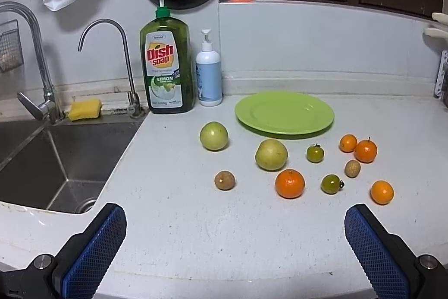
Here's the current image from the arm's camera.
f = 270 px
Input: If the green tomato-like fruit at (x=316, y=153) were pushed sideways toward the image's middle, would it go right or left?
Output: Left
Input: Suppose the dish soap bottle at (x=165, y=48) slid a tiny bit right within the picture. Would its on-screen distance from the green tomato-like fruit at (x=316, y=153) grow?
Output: No
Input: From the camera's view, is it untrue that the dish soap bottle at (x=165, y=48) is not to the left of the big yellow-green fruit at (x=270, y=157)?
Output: Yes
